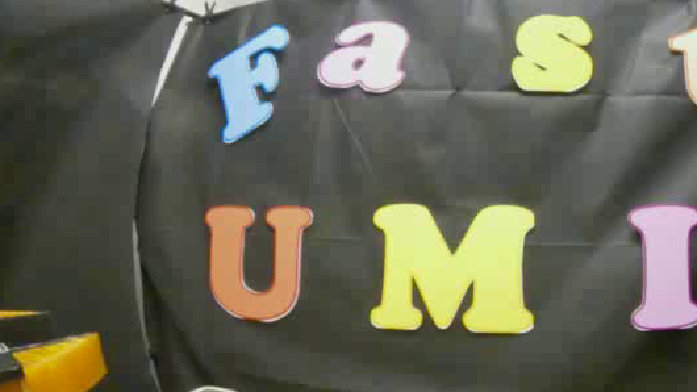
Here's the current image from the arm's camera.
Compute the depth of the spot at pixel (363, 5) in camera coordinates. Give it in millimeters. Number only.
1089
Tell me the distance from the viewpoint to the spot at pixel (630, 300). Give it in millimeters. Number only.
678
how far between the spot at pixel (446, 128) and the spot at pixel (233, 195)
Give it in millimeters. Number only.
582
Is it the spot at pixel (233, 195) or the spot at pixel (581, 269) that's farther from the camera?
spot at pixel (233, 195)
Could you estimate how far the spot at pixel (403, 208) is from the camera? Give it in millimeters. Number only.
931
